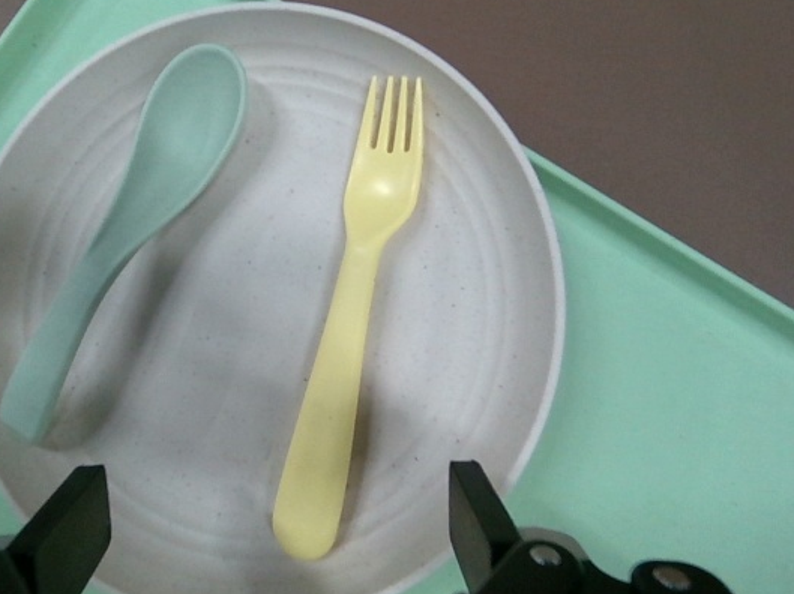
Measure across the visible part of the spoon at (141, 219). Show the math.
Actual span ~ 14.3 cm
Edges: (30, 442), (226, 50)
Apparent span = sqrt((226 - 30)**2 + (442 - 50)**2) = 438 px
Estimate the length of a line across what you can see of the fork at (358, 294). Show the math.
Actual span ~ 15.8 cm
Edges: (298, 558), (407, 80)
Apparent span = sqrt((407 - 298)**2 + (558 - 80)**2) = 490 px
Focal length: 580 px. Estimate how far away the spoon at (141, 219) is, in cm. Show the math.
Distance from the camera = focal length * actual span / apparent span = 580 * 14.3 / 438 = 18.9 cm
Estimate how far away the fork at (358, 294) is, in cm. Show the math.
Distance from the camera = focal length * actual span / apparent span = 580 * 15.8 / 490 = 18.7 cm
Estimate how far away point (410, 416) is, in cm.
19.4
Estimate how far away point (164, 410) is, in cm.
20.4
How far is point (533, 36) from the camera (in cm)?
20.9
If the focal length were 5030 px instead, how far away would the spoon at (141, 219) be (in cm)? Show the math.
Distance from the camera = focal length * actual span / apparent span = 5030 * 14.3 / 438 = 164.2 cm
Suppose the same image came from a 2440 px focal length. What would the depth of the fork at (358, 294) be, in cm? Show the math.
Distance from the camera = focal length * actual span / apparent span = 2440 * 15.8 / 490 = 78.7 cm
